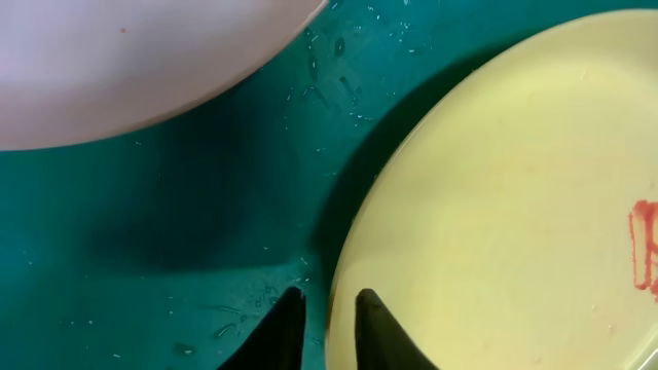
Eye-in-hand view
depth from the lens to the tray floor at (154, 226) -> I'd estimate 9.9 cm.
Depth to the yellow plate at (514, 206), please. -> The camera is 12.2 cm from the yellow plate at (514, 206).
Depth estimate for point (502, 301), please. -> The camera is 13.0 cm from point (502, 301).
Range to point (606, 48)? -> It's 11.4 cm away.
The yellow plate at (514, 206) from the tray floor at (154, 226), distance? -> It comes to 12.2 cm.
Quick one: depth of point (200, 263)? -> 10.4 cm or so.
